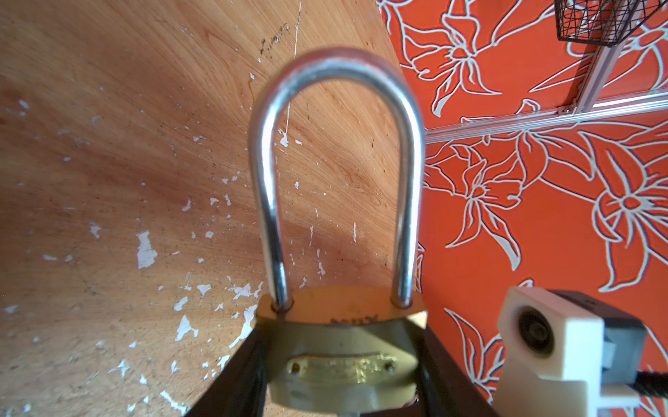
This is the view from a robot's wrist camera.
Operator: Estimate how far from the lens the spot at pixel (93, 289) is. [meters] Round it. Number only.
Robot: 0.12
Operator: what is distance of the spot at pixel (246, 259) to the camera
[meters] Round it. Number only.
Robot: 0.19
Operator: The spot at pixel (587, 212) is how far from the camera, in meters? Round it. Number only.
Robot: 0.56
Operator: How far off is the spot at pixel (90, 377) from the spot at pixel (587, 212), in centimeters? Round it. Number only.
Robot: 85
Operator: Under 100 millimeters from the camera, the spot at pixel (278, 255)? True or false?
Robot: true
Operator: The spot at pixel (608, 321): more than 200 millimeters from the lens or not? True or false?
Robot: false
